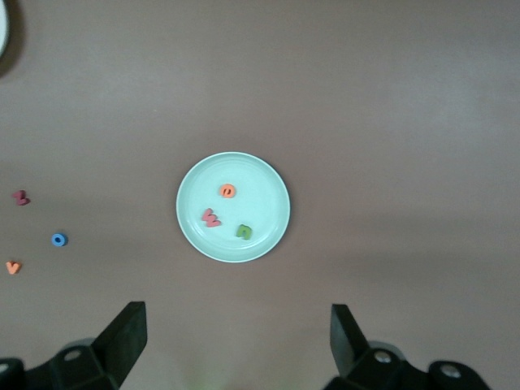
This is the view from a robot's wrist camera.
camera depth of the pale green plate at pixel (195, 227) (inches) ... 23
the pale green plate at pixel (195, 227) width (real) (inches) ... 8
